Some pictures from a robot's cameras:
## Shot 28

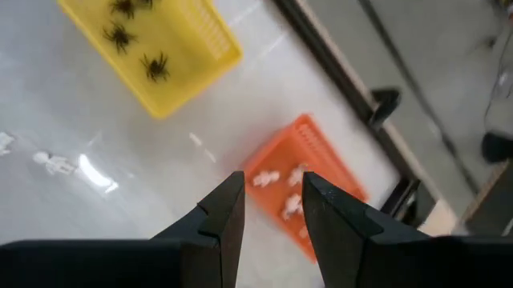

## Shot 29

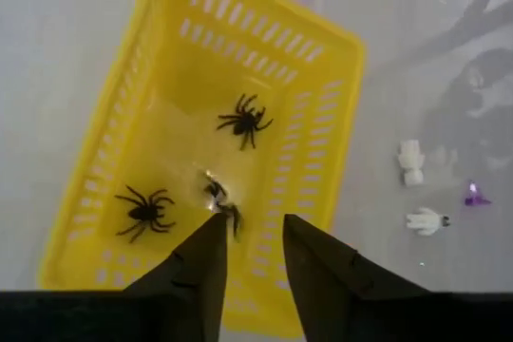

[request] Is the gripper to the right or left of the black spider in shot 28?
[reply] right
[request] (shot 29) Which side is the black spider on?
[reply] left
